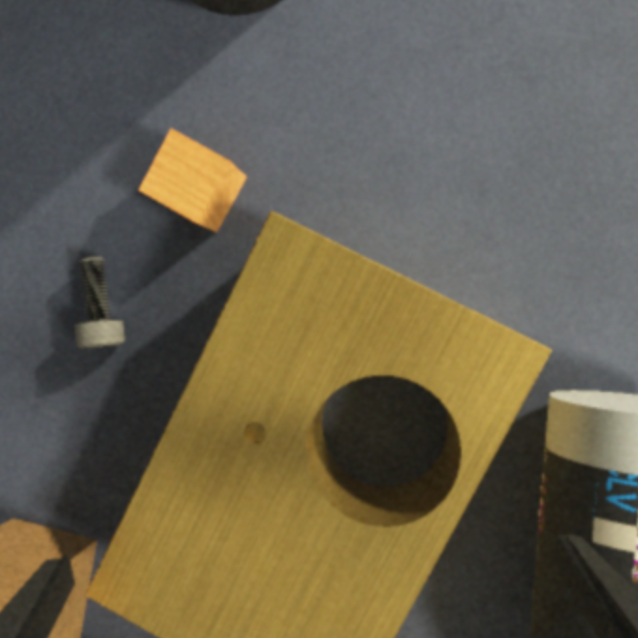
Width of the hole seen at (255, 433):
6 millimeters
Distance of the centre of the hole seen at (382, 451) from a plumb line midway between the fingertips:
21 millimeters
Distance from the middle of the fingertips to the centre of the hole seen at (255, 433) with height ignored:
29 millimeters
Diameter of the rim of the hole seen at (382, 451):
41 millimeters
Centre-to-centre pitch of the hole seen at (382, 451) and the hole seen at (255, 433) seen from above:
35 millimeters
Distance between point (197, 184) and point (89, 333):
59 millimeters
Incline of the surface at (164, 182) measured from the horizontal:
0°
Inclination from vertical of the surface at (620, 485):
63°
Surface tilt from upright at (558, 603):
28°
